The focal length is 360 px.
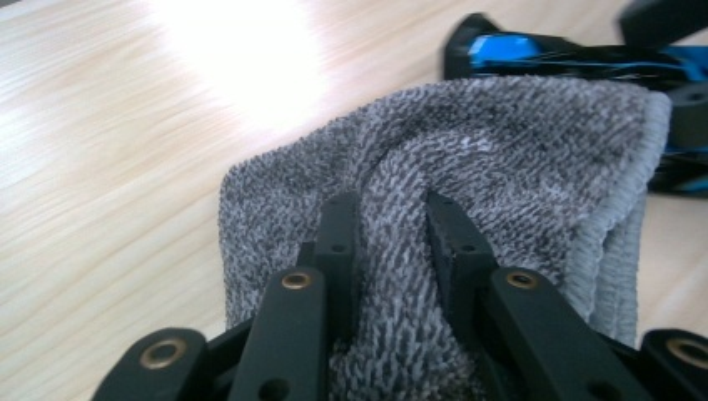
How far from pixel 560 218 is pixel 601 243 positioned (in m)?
0.010

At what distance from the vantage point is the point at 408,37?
0.207 meters

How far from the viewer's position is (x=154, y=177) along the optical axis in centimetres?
16.1

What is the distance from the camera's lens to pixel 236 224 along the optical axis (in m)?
0.108

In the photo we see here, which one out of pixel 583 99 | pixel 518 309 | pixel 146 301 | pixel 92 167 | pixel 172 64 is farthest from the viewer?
pixel 172 64

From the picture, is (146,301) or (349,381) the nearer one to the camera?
(349,381)

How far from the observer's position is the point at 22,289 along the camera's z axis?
0.443 ft

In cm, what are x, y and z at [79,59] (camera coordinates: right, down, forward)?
(-16.0, -8.2, 20.8)

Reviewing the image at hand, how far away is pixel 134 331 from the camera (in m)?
0.126

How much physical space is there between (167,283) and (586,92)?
0.148 metres

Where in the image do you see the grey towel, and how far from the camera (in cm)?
[518,151], 9.5 cm

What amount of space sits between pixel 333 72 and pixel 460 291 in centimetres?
15.2

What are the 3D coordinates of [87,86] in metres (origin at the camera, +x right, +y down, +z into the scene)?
(-0.145, -0.063, 0.196)

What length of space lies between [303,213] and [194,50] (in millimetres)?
158

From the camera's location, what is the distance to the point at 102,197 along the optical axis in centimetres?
15.6

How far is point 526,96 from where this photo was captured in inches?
3.71

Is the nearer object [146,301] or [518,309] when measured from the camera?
[518,309]

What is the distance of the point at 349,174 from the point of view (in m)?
0.100
